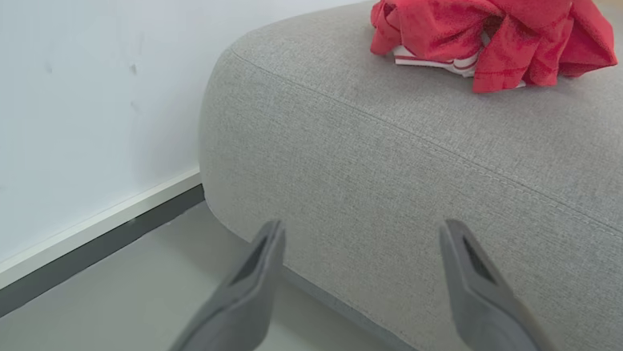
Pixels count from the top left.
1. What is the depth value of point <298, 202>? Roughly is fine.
41 centimetres
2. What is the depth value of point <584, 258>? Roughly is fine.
27 centimetres
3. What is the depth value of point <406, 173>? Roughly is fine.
33 centimetres
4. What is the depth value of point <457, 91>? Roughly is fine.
36 centimetres
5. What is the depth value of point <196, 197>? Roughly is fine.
68 centimetres
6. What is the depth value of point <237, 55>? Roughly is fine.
43 centimetres
